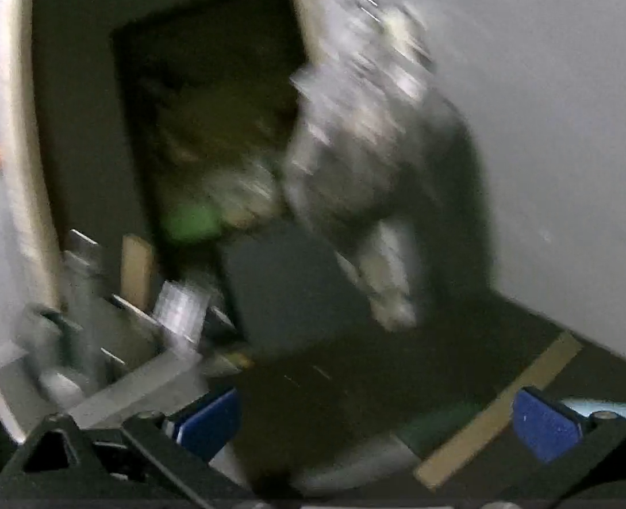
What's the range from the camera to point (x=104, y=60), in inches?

That's 74.7 inches.

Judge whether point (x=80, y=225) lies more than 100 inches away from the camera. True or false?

false

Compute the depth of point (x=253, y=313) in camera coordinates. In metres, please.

Depth: 1.239 metres.

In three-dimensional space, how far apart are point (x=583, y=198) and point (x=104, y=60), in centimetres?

I get 229.0 centimetres.

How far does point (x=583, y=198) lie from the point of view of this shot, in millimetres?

That's 340 millimetres.

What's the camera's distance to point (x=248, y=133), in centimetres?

Depth: 207.7 centimetres.

